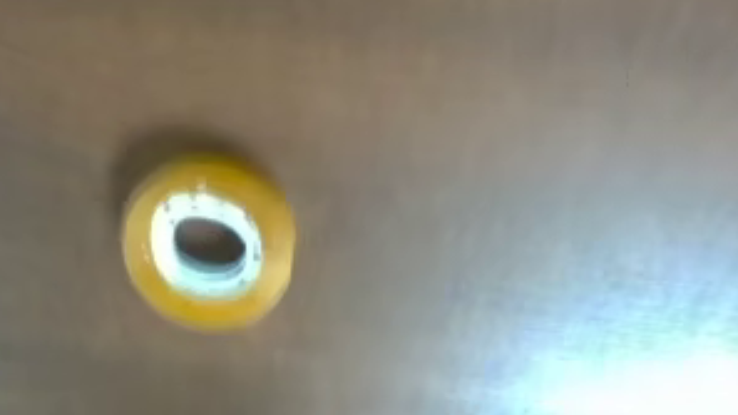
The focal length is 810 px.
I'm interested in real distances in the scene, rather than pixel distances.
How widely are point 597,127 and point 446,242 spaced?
62 mm

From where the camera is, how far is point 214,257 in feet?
0.88

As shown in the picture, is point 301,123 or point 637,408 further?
point 637,408

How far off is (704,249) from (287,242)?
14.0cm

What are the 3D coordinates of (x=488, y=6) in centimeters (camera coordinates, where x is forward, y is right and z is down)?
(26.0, 3.7, -6.4)

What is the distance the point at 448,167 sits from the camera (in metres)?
0.27

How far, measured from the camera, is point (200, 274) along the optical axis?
0.27 meters

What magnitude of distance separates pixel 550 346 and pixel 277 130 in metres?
0.12

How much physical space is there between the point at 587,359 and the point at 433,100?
0.350 ft

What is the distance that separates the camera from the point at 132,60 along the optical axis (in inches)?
10.19

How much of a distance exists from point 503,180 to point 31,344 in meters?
0.18

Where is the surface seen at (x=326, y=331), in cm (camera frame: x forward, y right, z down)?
(28.7, -1.6, 4.4)

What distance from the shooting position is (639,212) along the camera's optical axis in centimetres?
28.1

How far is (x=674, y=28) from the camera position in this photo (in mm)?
265

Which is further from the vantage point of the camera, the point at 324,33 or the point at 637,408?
the point at 637,408

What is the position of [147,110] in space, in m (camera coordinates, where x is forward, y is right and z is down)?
(0.263, -0.074, -0.032)

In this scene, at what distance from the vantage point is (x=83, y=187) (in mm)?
269

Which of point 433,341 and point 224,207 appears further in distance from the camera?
point 433,341

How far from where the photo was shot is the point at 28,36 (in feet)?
0.84

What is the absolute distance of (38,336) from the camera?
0.928ft

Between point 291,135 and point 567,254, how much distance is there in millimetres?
102
